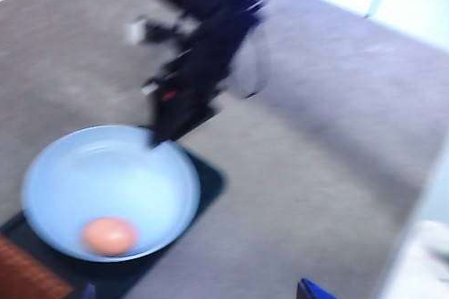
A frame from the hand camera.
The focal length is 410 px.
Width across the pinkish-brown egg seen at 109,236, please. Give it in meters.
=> 0.059 m
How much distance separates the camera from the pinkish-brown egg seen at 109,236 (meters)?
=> 0.452 m
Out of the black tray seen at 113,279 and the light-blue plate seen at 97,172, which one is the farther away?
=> The light-blue plate
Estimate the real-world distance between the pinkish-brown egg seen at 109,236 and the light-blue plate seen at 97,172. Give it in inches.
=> 5.0 in
